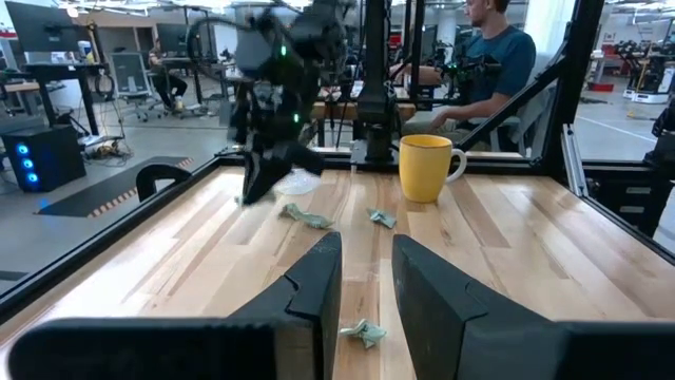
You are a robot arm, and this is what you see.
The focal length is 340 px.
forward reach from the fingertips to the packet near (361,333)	15.6 cm
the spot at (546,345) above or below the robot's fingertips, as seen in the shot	below
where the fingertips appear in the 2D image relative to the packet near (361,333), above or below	above
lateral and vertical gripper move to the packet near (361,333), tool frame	0.9 cm right / 17.4 cm down
